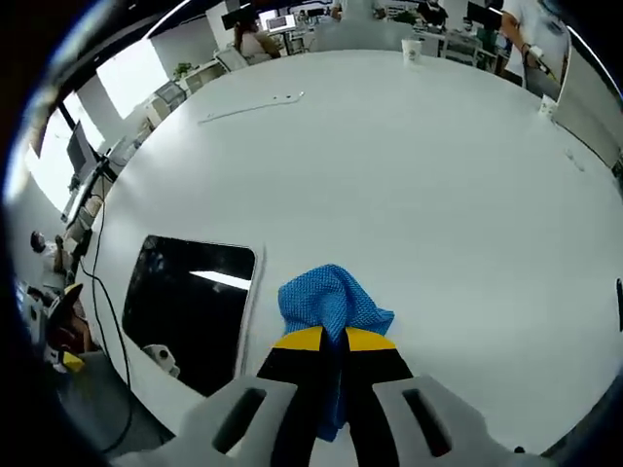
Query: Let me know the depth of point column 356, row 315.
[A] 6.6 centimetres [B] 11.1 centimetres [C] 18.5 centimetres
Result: B
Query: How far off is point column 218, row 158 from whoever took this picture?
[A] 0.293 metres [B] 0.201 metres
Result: A
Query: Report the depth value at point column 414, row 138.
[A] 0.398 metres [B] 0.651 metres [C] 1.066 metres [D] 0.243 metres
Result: D
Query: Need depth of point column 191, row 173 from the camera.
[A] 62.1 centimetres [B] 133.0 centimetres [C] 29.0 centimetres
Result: C
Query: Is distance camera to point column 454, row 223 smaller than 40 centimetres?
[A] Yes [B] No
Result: A
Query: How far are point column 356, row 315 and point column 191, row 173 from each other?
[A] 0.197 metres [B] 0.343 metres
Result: B
